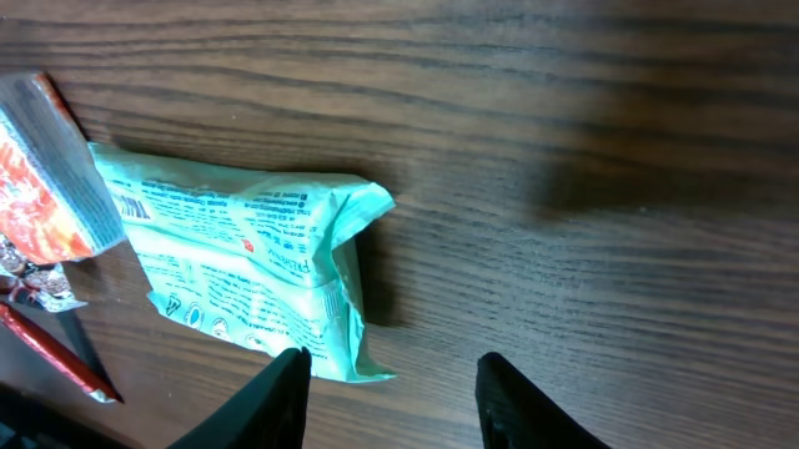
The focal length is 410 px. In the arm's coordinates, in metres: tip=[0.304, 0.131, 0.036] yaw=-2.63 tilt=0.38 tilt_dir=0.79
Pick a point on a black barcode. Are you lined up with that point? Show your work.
Black barcode: at (131, 207)
Going straight down, the gripper lands at: (445, 266)
Error right in the picture ≈ -0.113 m
Error up in the picture ≈ 0.009 m
Picture right, in the arm's axes = (cos(yaw), sin(yaw)) = (cos(-2.63), sin(-2.63)) = (-0.872, -0.490)
Picture up, in the arm's axes = (-sin(yaw), cos(yaw)) = (0.490, -0.872)
Move = error right × picture right + error up × picture up = -0.113 × (-0.872, -0.490) + 0.009 × (0.490, -0.872) = (0.103, 0.048) m
Goal = tip + move = (0.304, 0.131) + (0.103, 0.048) = (0.407, 0.179) m
Length of the move = √(0.103² + 0.048²) = 0.114 m
Lined up (within 0.02 m)? 0.114 ≥ 0.02, so no
